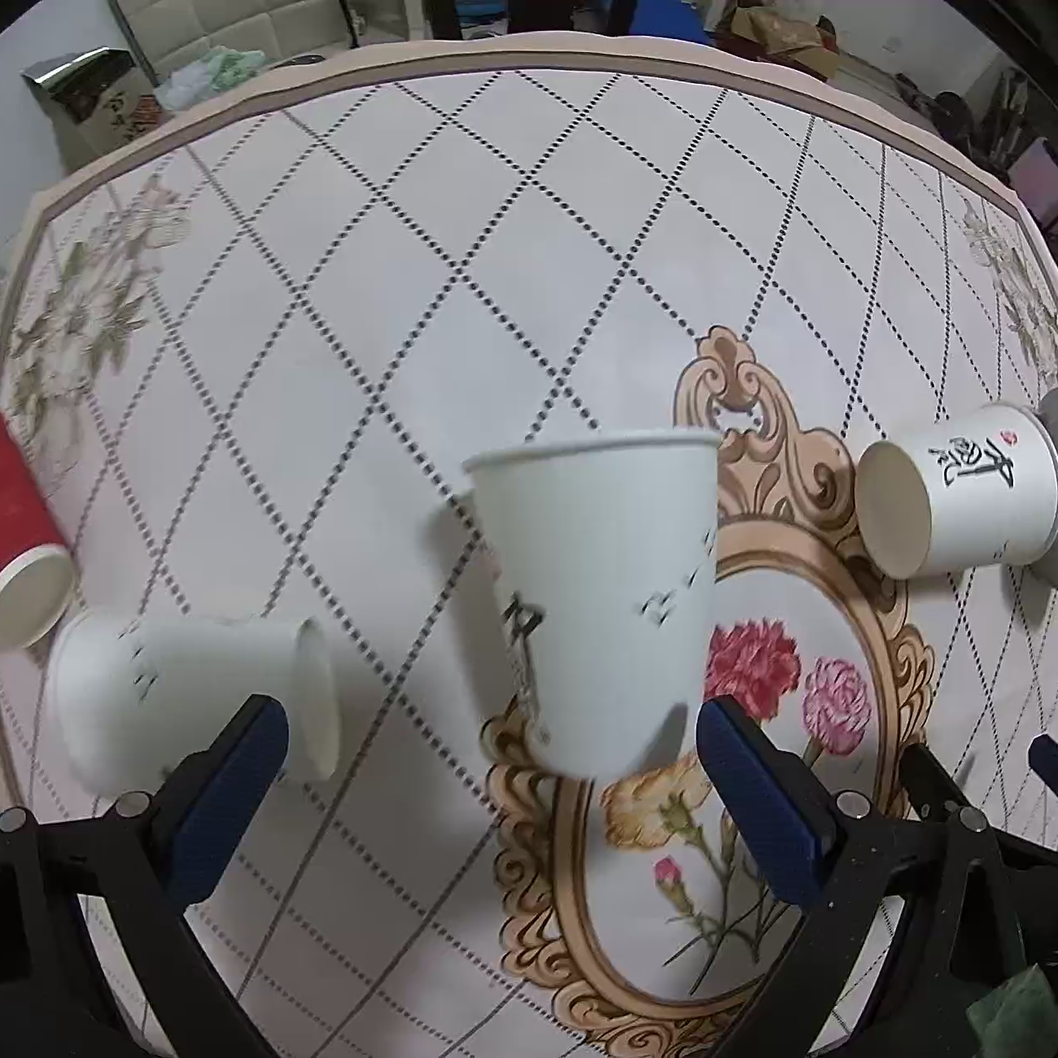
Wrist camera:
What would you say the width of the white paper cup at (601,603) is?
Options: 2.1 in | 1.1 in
2.1 in
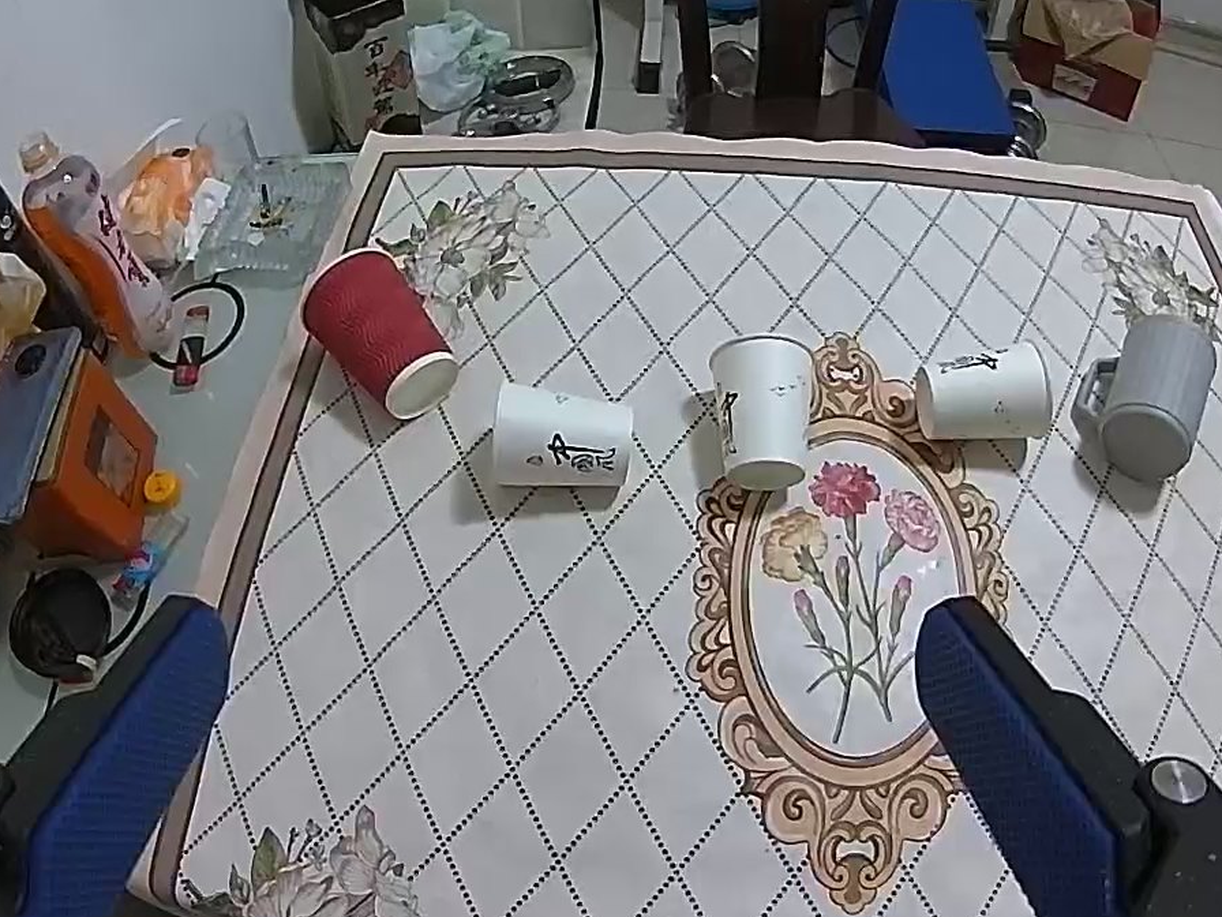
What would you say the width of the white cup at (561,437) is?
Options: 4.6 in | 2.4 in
2.4 in
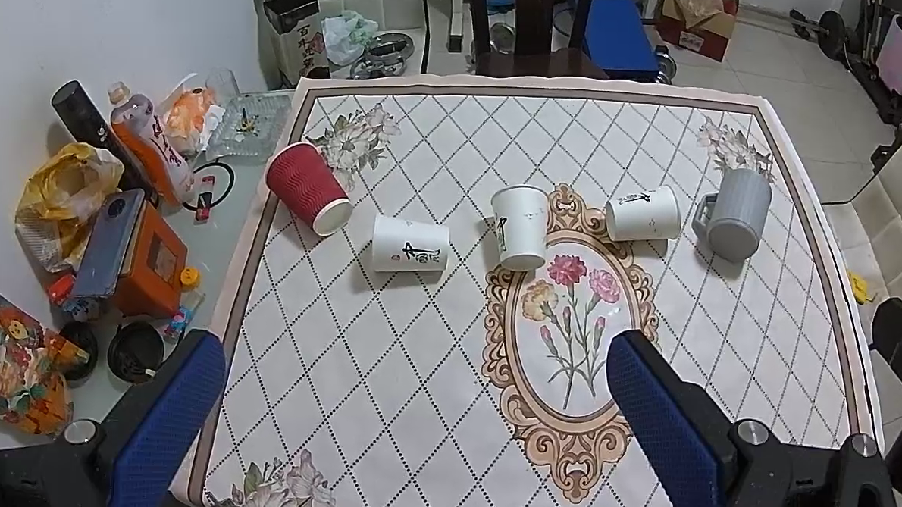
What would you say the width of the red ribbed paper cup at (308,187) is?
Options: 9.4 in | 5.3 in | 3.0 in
3.0 in
